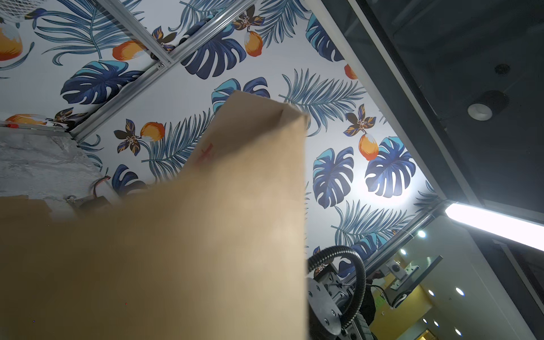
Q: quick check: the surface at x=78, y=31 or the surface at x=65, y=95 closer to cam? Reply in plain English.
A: the surface at x=78, y=31
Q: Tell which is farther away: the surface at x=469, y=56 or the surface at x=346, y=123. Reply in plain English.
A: The surface at x=469, y=56.
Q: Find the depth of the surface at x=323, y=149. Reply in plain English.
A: Close to 73.7 cm.
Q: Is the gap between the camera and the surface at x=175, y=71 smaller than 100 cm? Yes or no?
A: yes
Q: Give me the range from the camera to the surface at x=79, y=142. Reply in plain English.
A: Approximately 69.0 cm.
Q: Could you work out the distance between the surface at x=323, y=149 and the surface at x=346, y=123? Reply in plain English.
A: Straight line: 13.1 cm.
